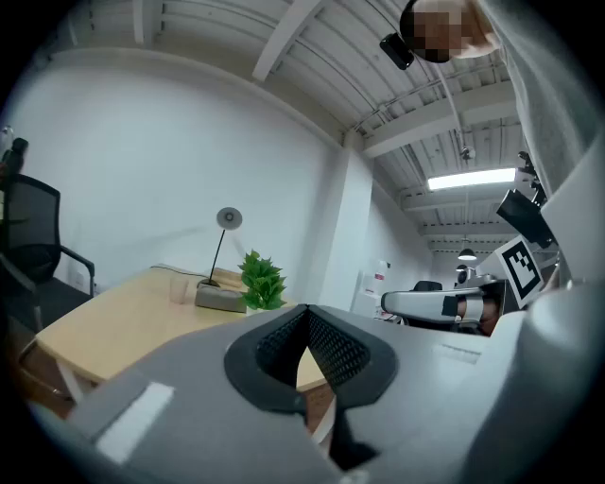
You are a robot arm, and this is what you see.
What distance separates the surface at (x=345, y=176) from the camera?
1.48 meters.
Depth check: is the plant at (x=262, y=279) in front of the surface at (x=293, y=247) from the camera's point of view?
Yes.
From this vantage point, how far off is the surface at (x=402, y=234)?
2.92 meters.
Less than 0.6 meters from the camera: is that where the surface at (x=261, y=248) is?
No.
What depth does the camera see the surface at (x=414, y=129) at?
1.05 meters.
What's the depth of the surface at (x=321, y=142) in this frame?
1.54 meters.
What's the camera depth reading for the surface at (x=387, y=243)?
2.48 meters.
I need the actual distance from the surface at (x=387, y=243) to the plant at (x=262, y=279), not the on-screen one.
2.62 meters.
